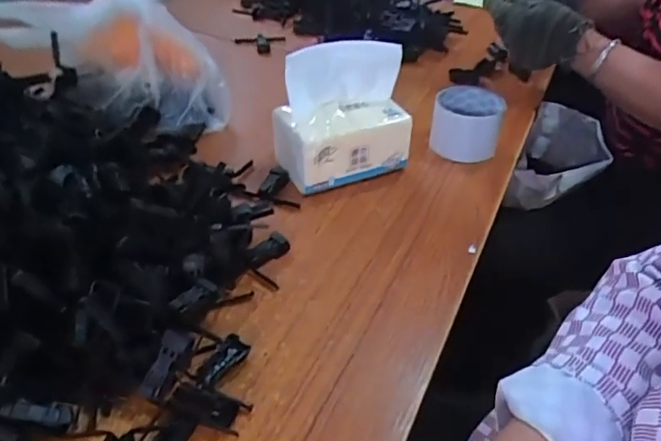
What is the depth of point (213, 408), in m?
0.35
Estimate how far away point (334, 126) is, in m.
0.53
